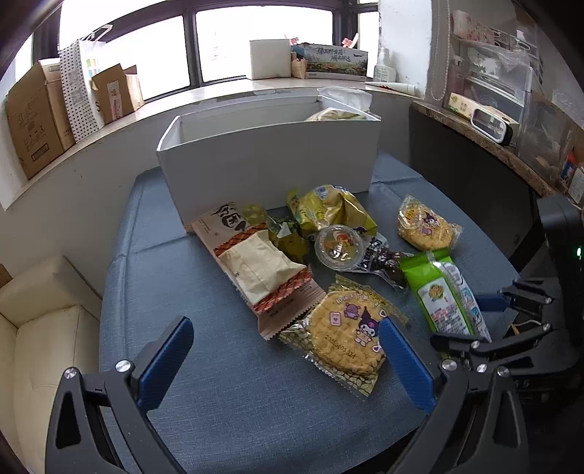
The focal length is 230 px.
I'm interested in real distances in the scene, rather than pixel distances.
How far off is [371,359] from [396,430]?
73 millimetres

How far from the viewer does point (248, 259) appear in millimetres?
196

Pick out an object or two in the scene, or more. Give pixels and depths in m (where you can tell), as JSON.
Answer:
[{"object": "jelly cup", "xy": [337, 248], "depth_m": 0.216}, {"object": "long biscuit pack", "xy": [284, 315], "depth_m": 0.186}, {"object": "white box", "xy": [269, 159], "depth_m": 0.251}, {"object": "cream sofa", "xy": [39, 328]}, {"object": "round rice cracker pack", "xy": [347, 340], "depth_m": 0.167}, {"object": "yellow bag", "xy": [331, 210], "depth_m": 0.232}]

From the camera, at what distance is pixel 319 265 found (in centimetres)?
23.8

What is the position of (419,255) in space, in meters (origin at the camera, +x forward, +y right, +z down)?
(0.189, 0.125, 0.003)

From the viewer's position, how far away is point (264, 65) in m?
0.631

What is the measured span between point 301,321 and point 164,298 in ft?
0.497

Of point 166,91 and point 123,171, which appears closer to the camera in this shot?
point 123,171

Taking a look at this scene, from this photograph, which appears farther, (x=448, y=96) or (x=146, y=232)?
(x=448, y=96)

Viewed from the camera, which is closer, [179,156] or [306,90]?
[179,156]

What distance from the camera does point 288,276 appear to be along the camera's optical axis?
0.622 feet

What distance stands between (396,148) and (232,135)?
688 mm

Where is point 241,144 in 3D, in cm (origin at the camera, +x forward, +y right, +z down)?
(22.5, -5.2, -12.0)

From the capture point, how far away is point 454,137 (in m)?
0.714

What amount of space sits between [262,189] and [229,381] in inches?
8.75

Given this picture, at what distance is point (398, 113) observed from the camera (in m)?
0.568

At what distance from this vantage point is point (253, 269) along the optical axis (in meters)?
0.191

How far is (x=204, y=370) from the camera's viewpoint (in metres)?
0.167
